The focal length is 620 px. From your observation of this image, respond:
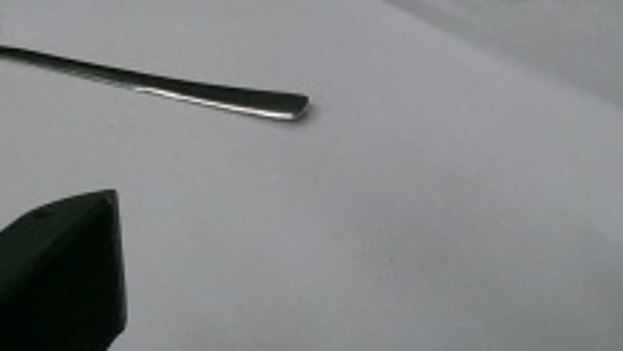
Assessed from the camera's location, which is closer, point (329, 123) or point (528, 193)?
point (528, 193)

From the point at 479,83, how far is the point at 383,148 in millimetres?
39

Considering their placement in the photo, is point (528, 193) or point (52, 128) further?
point (52, 128)

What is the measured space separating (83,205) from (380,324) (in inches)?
3.15

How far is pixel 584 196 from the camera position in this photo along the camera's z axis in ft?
0.50

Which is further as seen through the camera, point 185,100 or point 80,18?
point 80,18

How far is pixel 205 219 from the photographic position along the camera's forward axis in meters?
0.17

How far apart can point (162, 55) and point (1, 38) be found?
72 mm

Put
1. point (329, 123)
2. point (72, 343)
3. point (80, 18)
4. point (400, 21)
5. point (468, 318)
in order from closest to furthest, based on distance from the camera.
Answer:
1. point (72, 343)
2. point (468, 318)
3. point (329, 123)
4. point (400, 21)
5. point (80, 18)

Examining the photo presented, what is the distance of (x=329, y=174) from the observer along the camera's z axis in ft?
0.56

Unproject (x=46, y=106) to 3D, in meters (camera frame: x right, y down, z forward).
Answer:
(-0.088, -0.023, 0.211)

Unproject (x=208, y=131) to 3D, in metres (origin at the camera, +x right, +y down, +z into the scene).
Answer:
(-0.031, -0.013, 0.191)

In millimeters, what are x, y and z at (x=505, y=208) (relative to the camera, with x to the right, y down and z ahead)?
(50, 8, 155)

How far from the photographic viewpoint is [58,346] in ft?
0.23

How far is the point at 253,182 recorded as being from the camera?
6.85 inches

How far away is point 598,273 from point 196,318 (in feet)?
0.31

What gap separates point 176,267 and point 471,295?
7.4 centimetres

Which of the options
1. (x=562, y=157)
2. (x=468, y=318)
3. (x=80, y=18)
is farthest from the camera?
(x=80, y=18)

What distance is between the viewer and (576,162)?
16.1 centimetres

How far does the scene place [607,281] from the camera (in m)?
0.14

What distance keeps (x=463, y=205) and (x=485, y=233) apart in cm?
1.0

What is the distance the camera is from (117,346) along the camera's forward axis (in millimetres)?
147

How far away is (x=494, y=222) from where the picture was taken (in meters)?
0.15
